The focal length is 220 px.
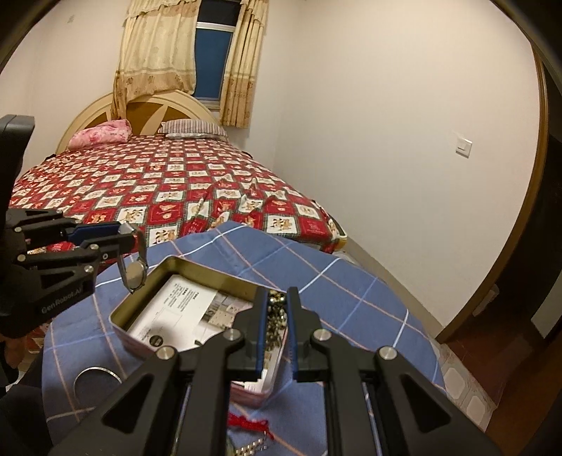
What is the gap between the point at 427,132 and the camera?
906 mm

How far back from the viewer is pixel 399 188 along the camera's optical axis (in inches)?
46.03

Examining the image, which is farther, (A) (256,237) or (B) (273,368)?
(A) (256,237)

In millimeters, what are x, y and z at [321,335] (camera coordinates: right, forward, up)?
(18, 76, -37)

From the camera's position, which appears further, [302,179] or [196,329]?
[302,179]

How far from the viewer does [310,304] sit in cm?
33.1

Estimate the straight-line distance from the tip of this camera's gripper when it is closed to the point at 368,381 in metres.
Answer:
0.077

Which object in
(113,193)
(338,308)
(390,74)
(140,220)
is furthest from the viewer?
(390,74)

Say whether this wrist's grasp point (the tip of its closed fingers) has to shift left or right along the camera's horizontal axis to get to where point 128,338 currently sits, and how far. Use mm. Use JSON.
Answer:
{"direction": "left", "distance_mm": 162}

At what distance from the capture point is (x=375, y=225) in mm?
1383

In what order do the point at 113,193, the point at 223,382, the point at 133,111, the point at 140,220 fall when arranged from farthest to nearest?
1. the point at 133,111
2. the point at 113,193
3. the point at 140,220
4. the point at 223,382

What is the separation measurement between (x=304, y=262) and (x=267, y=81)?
237.0 centimetres

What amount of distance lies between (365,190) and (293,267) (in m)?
1.263

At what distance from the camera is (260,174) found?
3.113ft

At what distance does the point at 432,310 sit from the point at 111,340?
4.824ft

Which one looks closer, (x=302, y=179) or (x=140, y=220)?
(x=140, y=220)

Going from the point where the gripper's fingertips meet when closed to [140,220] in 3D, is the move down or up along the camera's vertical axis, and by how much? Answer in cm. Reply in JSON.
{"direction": "up", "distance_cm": 8.0}

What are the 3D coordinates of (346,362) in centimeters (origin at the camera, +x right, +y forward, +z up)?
(2.4, 6.1, -4.1)

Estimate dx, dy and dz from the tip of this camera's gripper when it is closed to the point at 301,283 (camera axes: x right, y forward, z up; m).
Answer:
(0.047, 0.242, -0.041)

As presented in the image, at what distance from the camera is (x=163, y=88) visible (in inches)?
58.83

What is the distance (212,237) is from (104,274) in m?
0.220

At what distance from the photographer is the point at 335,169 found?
1649 millimetres

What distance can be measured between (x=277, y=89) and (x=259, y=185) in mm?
1970

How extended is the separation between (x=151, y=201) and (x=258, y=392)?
521 mm

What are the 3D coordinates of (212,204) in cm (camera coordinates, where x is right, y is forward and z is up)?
(-16.3, 54.8, 9.2)

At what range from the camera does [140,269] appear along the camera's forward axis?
0.189 meters

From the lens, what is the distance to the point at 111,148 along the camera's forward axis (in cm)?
113.2
